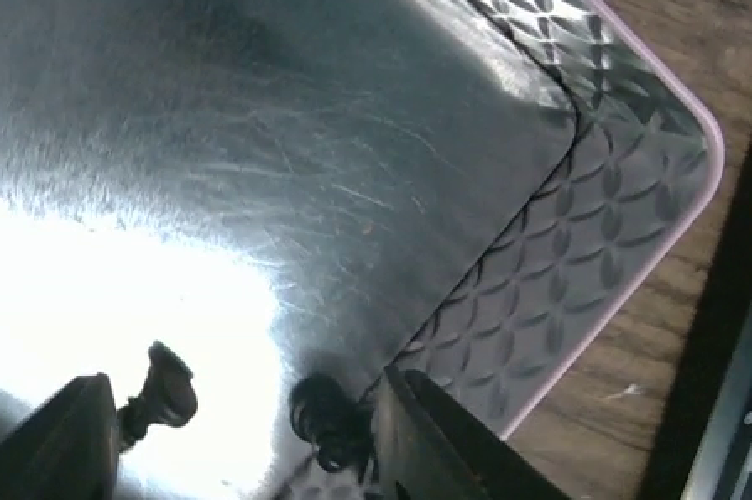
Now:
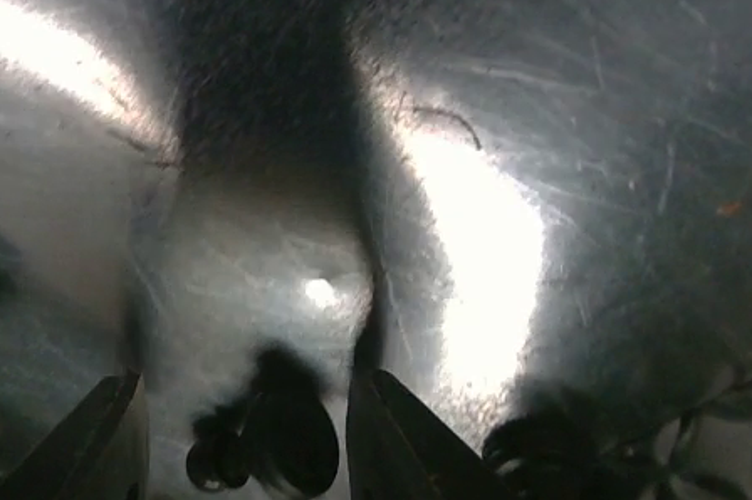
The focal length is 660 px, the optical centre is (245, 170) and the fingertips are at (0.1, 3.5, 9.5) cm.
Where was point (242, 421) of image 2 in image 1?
[143, 393]
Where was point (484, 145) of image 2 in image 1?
[247, 205]
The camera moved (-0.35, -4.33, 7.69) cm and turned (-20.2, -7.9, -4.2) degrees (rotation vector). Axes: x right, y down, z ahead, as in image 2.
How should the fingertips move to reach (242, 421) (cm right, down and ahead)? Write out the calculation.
In image 1: (143, 393)
Lens distortion: small
Without the rotation = (143, 393) rotated by (20.2, 7.9, 4.2) degrees = (232, 147)
Shift in y = 147 - 421 = -274 px
Pixels from centre = 147 - 170 = -23 px
Depth = (focal length · move down - pixels from centre · move ahead) / shift = (660 · (-4.33) - (-23) · 7.69) / (-274) = (-2857.8 - (-176.87)) / (-274) = -2680.93 / (-274) = 9.8 cm
Right of the camera = (x - centre x) · depth / focal length = (242 - 245) · 9.8 / 660 = 0.0 cm
Down from the camera = (y - centre y) · depth / focal length = (421 - 170) · 9.8 / 660 = 3.7 cm
From the fingertips = (right, down, depth) - fingertips = (0.0, 3.7, 9.8) - (0.1, 3.5, 9.5) = (-0.1, 0.2, 0.3) cm
Would closing now pinch that exact spot? yes
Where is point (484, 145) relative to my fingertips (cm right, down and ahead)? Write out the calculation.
In image 1: (247, 205)
Lens distortion: small
Without the rotation = (247, 205) rotated by (20.2, 7.9, 4.2) degrees = (348, -31)
Shift in y = -31 - 145 = -176 px
Pixels from centre = -31 - 170 = -201 px
Depth = (focal length · move down - pixels from centre · move ahead) / shift = (660 · (-4.33) - (-201) · 7.69) / (-176) = (-2857.8 - (-1545.69)) / (-176) = -1312.11 / (-176) = 7.5 cm
Right of the camera = (x - centre x) · depth / focal length = (484 - 245) · 7.5 / 660 = 2.7 cm
Down from the camera = (y - centre y) · depth / focal length = (145 - 170) · 7.5 / 660 = -0.3 cm
From the fingertips = (right, down, depth) - fingertips = (2.7, -0.3, 7.5) - (0.1, 3.5, 9.5) = (2.6, -3.8, -2.0) cm
Would closing now pinch that exact spot? no
